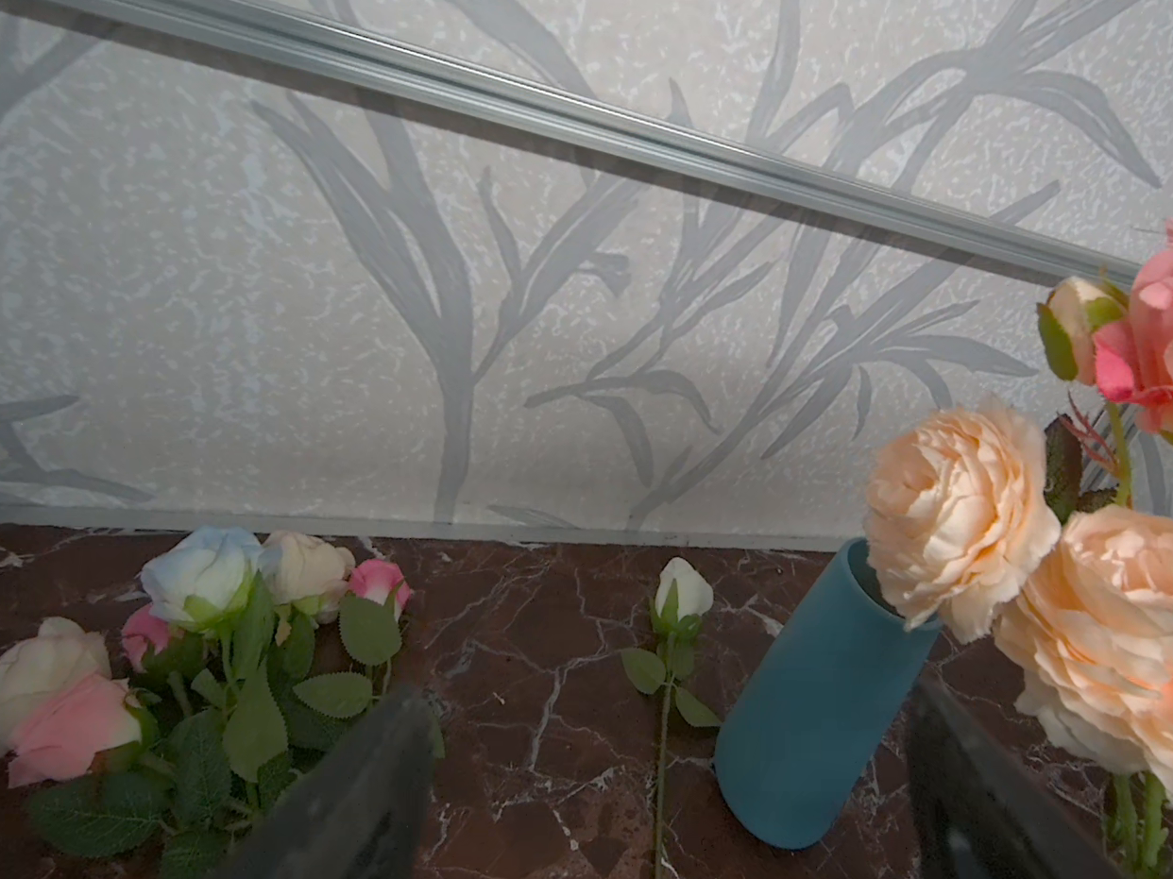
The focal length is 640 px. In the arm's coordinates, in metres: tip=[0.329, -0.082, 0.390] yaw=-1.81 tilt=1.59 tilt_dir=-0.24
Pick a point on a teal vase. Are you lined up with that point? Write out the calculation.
Teal vase: pixel (824, 706)
Where the gripper would land, going straight down: below the image
Gap right in the image ~ 0.187 m
Gap up in the image ~ 0.217 m
Image right, in the arm's axes = (cos(yaw), sin(yaw)) = (cos(-1.81), sin(-1.81)) = (-0.237, -0.972)
Image up, in the arm's axes = (-sin(yaw), cos(yaw)) = (0.972, -0.237)
Move = gap right * image right + gap up * image up = 0.187 * (-0.237, -0.972) + 0.217 * (0.972, -0.237) = (0.167, -0.233) m
Goal = tip + move = (0.329, -0.082) + (0.167, -0.233) = (0.496, -0.315) m
Distance to move = sqrt(0.167**2 + (-0.233)**2) = 0.287 m
Lined up (within 0.02 m)? 0.287 >= 0.02, so no
